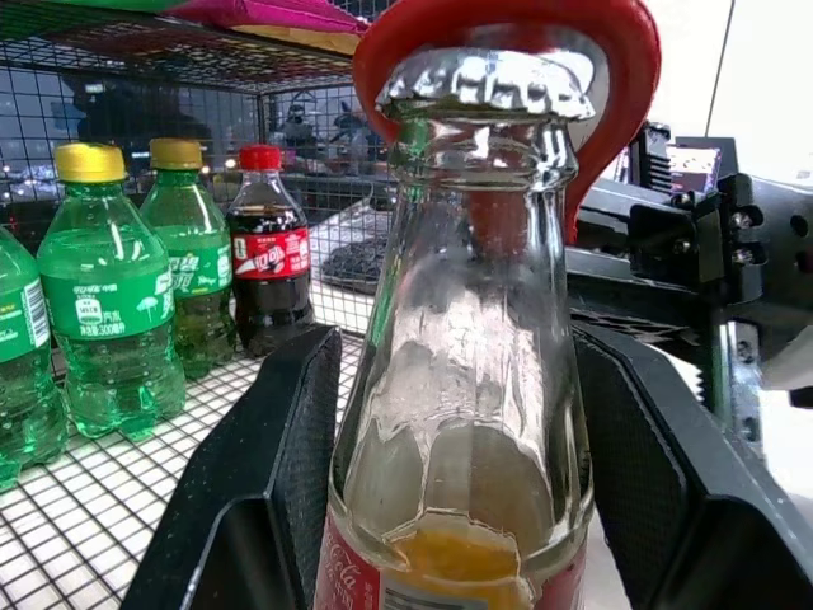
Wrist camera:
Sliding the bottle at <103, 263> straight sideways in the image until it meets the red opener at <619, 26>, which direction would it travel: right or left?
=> right
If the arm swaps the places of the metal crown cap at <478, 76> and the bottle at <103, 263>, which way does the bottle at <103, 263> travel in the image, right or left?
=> right
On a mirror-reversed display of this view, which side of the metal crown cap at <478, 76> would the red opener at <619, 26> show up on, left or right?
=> left
